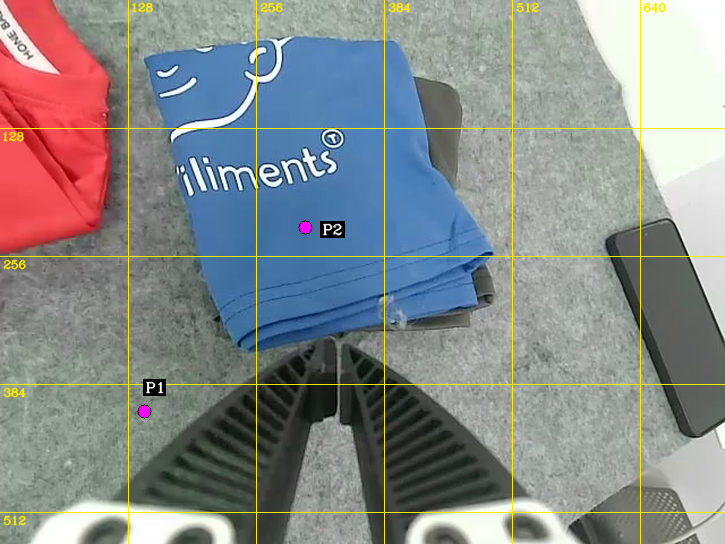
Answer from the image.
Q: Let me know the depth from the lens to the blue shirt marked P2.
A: 25.9 cm.
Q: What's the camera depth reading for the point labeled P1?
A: 24.2 cm.
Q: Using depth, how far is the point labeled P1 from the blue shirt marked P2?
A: 11.6 cm.
